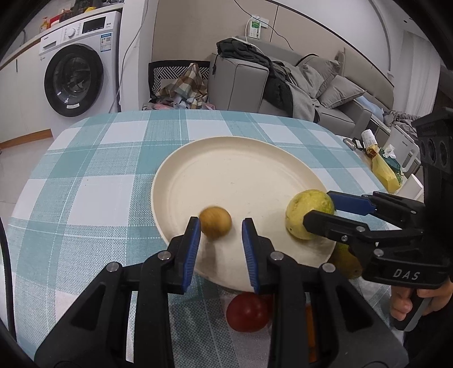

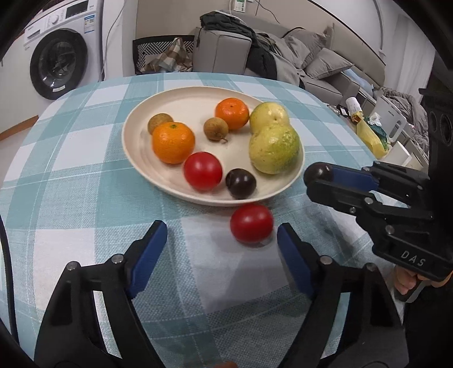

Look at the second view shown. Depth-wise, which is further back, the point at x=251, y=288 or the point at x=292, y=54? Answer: the point at x=292, y=54
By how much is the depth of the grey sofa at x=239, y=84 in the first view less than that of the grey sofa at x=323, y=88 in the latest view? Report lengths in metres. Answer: 0.226 metres
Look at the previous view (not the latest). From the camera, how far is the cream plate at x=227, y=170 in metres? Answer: about 0.215 metres
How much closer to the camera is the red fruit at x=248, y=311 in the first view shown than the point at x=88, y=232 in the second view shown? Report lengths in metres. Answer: 0.021 metres
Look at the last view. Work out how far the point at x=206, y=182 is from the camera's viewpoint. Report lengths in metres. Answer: about 0.132 metres
